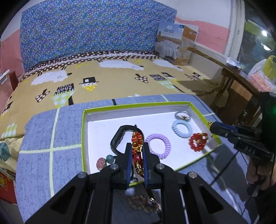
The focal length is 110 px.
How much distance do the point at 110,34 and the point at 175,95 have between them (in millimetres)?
1077

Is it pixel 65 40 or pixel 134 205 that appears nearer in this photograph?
pixel 134 205

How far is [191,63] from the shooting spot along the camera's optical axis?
3.706 feet

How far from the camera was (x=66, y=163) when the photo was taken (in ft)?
0.469

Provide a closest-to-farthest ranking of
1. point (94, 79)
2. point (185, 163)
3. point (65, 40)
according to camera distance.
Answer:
point (185, 163) < point (94, 79) < point (65, 40)

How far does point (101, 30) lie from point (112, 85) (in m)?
0.877

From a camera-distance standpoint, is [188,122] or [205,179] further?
[188,122]

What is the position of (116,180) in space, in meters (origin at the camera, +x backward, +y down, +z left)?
(-0.061, 0.042, 0.013)

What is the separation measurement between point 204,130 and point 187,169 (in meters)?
0.127

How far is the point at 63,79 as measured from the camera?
483 millimetres

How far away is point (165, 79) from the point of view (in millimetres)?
640

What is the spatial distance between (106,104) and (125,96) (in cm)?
17.6

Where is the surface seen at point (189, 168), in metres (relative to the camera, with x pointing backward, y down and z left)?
(-0.168, 0.097, -0.101)

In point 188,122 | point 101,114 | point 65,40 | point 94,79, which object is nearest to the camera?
point 101,114

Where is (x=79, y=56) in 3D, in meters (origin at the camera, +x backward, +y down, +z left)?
(-0.838, -0.638, 0.583)

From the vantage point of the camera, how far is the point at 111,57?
0.892 m

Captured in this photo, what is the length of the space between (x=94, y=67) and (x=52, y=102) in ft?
1.461

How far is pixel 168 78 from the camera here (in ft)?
2.198

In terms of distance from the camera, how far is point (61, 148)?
159 millimetres

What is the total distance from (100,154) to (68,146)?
69 mm

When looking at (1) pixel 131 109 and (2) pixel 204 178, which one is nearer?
(2) pixel 204 178

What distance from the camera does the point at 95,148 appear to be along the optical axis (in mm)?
175

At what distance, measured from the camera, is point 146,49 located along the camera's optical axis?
46.93 inches
